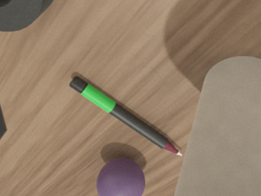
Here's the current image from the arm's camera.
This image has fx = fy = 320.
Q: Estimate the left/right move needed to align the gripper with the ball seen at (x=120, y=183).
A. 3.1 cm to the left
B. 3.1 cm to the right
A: A
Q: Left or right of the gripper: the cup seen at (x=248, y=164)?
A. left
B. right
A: B
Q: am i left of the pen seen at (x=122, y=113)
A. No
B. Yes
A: A
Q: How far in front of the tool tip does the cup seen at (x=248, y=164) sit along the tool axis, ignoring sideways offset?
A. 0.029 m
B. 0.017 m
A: B
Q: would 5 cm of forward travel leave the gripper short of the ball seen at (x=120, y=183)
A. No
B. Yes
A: B
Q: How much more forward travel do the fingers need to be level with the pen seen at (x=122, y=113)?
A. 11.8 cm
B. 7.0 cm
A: A
